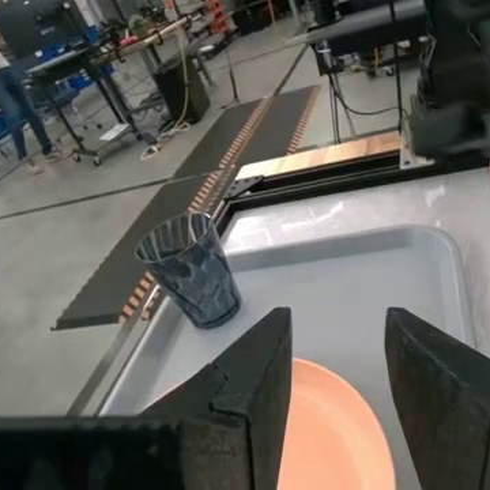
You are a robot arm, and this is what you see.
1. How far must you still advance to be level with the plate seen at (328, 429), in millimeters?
196 millimeters
